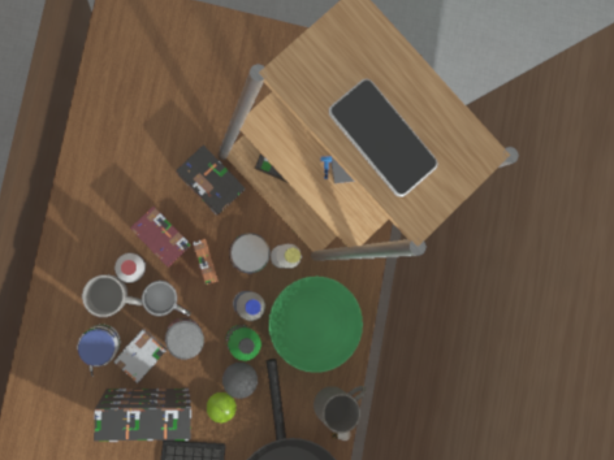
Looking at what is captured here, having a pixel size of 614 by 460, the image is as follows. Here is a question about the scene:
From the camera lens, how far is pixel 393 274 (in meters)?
2.266

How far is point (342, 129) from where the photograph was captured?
0.880 m

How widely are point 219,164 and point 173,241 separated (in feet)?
0.600

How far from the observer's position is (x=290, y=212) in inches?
59.56

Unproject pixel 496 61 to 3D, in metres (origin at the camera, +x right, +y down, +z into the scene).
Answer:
(0.633, -0.565, 2.373)

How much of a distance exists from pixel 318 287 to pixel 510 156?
0.663m

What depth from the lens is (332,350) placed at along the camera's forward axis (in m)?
1.505

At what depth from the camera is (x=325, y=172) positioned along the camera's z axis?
1193 millimetres

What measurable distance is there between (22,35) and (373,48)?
1562 mm

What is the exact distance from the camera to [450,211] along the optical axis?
0.908 meters

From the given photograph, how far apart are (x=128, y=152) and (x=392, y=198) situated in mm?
758

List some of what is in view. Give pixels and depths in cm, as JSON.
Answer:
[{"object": "bottle", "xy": [249, 304], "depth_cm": 135.5}, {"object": "jar", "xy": [98, 345], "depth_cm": 133.1}, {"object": "can", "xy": [184, 338], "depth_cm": 135.8}]

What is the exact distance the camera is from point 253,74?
2.853ft

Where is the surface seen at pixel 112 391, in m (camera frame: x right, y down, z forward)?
(-0.390, 0.325, 1.397)

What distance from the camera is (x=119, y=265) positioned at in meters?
1.359
